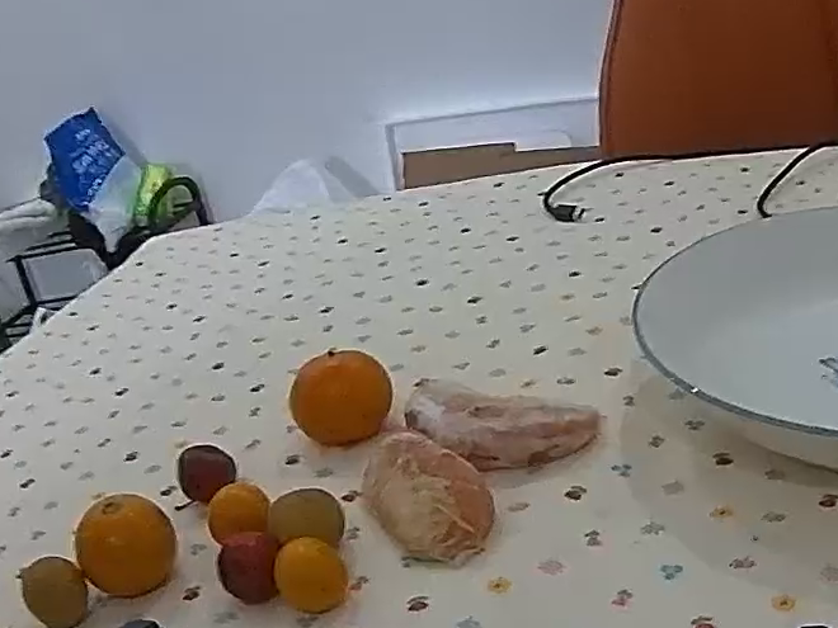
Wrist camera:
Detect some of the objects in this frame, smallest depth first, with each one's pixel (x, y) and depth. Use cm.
1. orange fruit: [310, 574]; 30.1 cm
2. dark red fruit: [245, 563]; 31.1 cm
3. orange fruit: [126, 546]; 32.1 cm
4. peeled citrus fruit: [436, 505]; 32.3 cm
5. orange fruit: [236, 508]; 34.1 cm
6. peeled citrus fruit: [492, 431]; 35.6 cm
7. dark red fruit: [202, 471]; 37.4 cm
8. orange fruit: [339, 397]; 39.2 cm
9. blue plastic bag: [84, 154]; 190.9 cm

